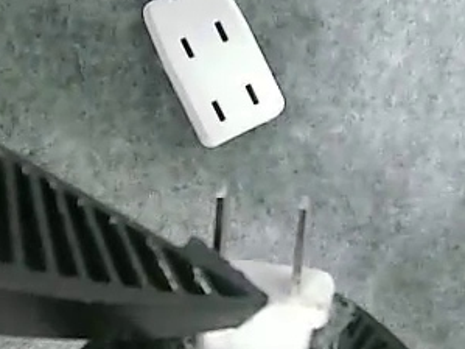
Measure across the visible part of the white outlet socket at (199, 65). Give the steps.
Actual span ~ 3.1 cm
Endpoints: (170, 80), (254, 38)
Span in the image = sqrt((254 - 170)**2 + (80 - 38)**2) = 94 px
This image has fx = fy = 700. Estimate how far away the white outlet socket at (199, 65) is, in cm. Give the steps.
Distance from the camera = focal length * actual span / span in the image = 700 * 3.1 / 94 = 23.1 cm
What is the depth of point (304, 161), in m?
0.264
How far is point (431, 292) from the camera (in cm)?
28.3
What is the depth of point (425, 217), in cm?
27.8
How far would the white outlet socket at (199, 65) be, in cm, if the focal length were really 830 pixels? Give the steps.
Distance from the camera = focal length * actual span / span in the image = 830 * 3.1 / 94 = 27.4 cm
